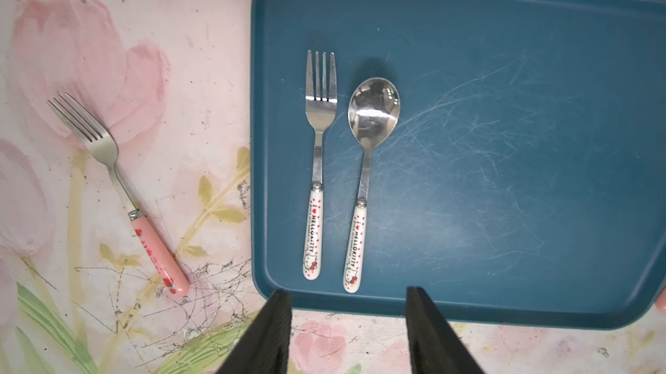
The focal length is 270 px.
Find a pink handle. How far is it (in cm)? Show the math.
Pixel: (159, 253)
Opposite edges: (136, 218), (184, 295)
Size in pixels = √((184 - 136)² + (295 - 218)²) = 91 px
Real size ≈ 7.9 cm
Distance from the camera = focal length × real size / size in pixels = 270 × 7.9 / 91 = 23.4 cm
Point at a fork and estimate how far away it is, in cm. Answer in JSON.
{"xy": [91, 132], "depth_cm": 20.8}
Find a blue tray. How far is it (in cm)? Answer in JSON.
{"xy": [549, 165], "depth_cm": 21.6}
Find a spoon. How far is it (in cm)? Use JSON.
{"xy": [375, 101], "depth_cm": 18.5}
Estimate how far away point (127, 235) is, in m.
0.237
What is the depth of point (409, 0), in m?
0.182
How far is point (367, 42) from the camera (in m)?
0.189
